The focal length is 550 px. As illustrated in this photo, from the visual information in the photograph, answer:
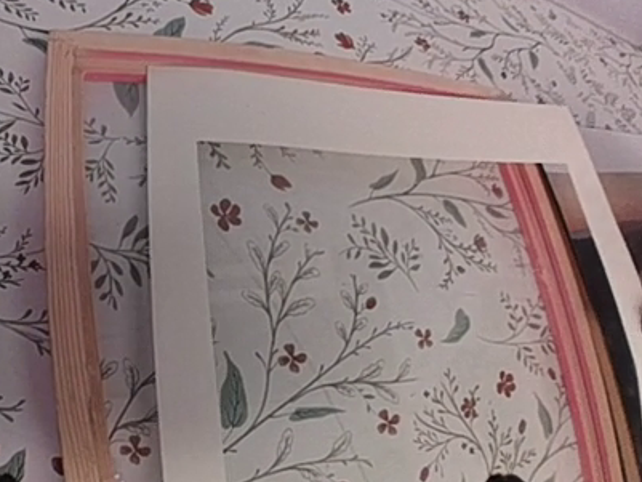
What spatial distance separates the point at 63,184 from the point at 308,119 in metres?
0.154

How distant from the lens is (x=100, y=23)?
284mm

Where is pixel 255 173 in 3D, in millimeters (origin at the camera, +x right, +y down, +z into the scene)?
(-35, -36, 292)

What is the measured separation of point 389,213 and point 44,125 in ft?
0.659

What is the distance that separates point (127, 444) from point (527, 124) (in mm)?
367

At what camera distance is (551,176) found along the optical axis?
16.32 inches

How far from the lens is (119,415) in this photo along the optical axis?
0.212 metres

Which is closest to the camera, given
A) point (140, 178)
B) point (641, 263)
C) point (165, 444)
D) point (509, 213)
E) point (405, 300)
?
point (165, 444)

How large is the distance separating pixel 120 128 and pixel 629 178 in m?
0.484

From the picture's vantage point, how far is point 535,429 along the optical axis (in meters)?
0.317

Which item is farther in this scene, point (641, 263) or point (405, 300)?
point (641, 263)

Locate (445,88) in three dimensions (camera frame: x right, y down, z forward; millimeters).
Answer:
(92, -109, 379)

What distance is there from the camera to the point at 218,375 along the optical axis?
0.240m

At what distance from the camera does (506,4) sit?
53.2cm

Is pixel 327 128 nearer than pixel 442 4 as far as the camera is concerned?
Yes

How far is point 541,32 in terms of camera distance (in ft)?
1.782

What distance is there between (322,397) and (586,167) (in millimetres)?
336

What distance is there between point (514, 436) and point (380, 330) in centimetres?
11.4

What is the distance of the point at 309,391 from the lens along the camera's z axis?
25.7cm

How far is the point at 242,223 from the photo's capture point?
27.6 cm

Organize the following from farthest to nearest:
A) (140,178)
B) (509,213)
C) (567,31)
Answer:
(567,31) > (509,213) > (140,178)

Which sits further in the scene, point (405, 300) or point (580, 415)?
point (580, 415)

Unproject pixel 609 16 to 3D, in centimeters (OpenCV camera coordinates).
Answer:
(42.4, -31.6, 67.2)
